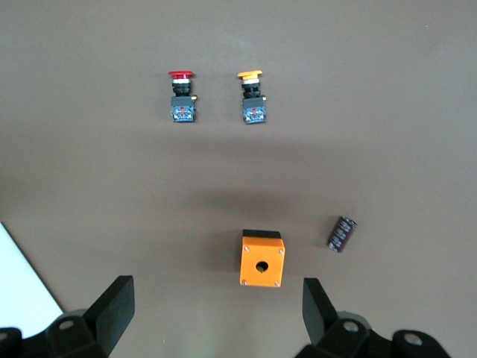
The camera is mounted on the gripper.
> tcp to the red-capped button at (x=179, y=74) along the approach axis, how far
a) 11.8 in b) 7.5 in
a
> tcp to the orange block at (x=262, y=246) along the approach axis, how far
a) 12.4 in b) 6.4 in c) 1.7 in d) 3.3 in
a
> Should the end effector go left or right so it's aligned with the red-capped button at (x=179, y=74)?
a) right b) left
b
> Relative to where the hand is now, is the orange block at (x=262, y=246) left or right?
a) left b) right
b
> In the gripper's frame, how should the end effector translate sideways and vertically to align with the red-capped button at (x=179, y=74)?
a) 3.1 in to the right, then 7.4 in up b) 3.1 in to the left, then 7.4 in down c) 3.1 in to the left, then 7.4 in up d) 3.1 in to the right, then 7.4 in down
c
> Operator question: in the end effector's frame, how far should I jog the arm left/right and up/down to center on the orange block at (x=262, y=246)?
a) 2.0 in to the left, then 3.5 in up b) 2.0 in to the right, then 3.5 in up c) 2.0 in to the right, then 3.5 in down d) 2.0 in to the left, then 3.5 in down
c
